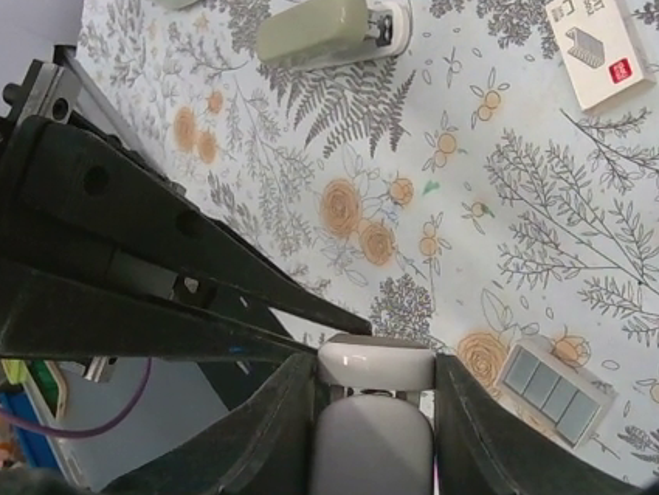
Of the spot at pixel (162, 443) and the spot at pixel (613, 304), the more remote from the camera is the spot at pixel (162, 443).
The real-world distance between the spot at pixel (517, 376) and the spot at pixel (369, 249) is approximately one hundred thirty-one millimetres.
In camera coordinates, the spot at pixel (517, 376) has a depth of three hundred thirteen millimetres.
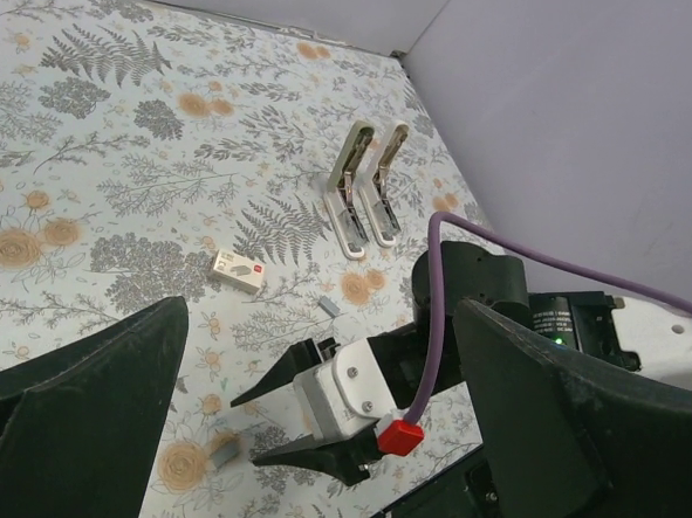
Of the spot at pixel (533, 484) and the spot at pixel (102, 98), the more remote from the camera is the spot at pixel (102, 98).
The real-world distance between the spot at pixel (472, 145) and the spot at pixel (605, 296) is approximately six hundred thirty millimetres.
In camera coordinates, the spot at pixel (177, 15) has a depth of six hundred forty-three millimetres.
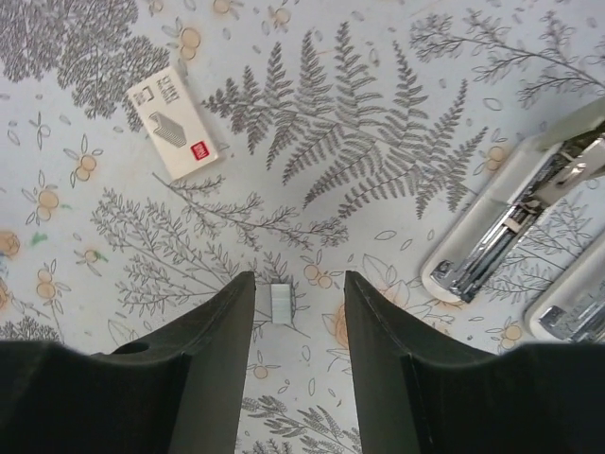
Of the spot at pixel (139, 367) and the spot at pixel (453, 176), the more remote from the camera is the spot at pixel (453, 176).
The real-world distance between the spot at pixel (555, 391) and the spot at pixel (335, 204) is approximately one hundred eighty-eight millimetres.
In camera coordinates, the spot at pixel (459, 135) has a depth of two hundred five millimetres.
